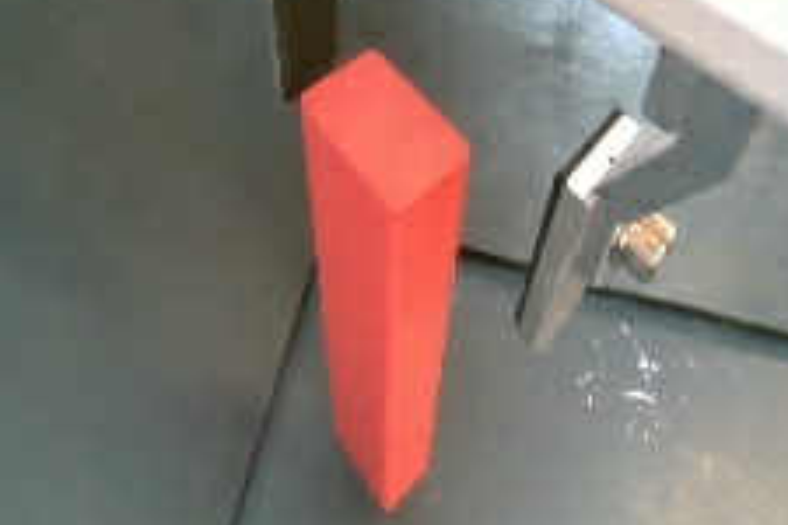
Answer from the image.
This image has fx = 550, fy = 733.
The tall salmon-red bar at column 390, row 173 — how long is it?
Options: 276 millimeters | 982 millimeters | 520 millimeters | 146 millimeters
146 millimeters
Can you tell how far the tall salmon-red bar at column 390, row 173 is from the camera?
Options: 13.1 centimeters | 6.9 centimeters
13.1 centimeters
